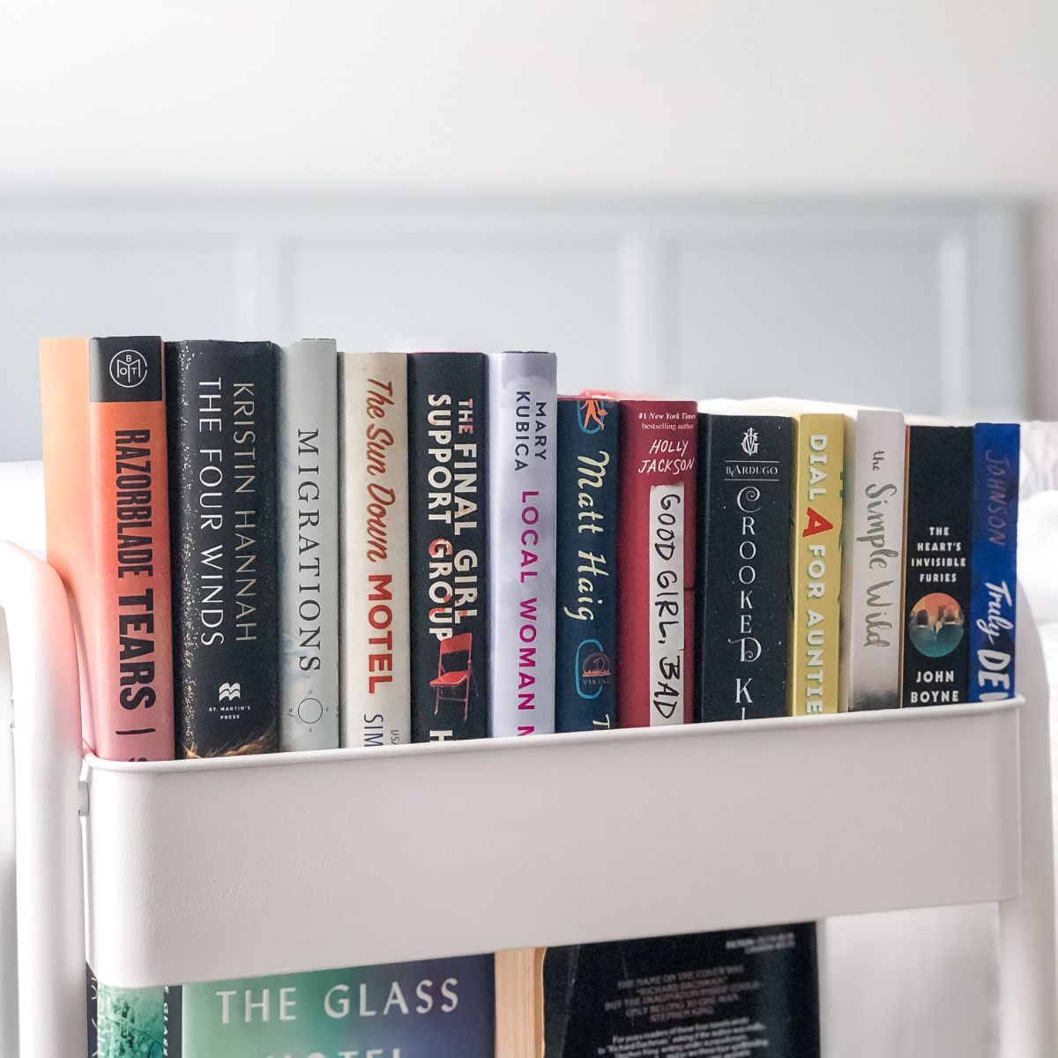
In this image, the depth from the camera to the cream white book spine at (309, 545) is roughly 0.755 metres.
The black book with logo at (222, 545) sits 0.741 metres from the camera.
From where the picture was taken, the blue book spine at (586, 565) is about 0.788 metres away.
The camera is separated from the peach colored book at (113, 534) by 0.731 metres.
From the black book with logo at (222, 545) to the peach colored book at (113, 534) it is 0.043 metres.
